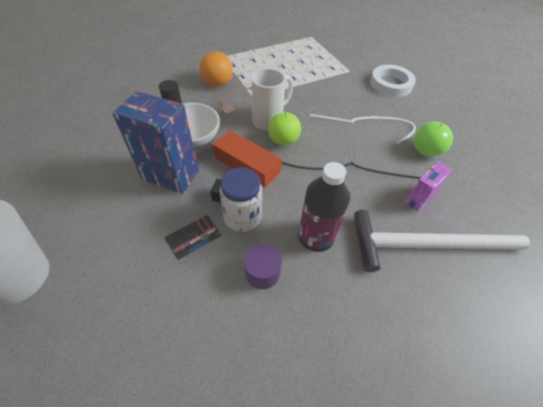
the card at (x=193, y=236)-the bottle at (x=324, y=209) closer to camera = The bottle
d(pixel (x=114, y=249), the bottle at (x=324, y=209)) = 35.9 centimeters
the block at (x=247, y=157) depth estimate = 63.0 centimeters
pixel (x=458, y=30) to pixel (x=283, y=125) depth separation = 40.7 centimeters
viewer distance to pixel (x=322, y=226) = 48.8 centimeters
